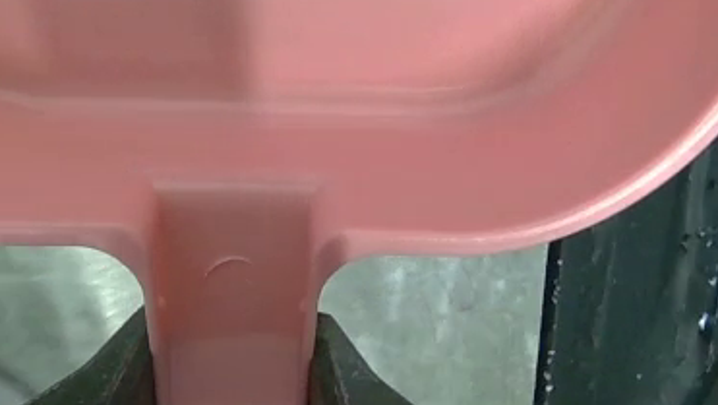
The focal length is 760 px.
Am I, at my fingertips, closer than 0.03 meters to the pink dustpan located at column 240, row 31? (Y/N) N
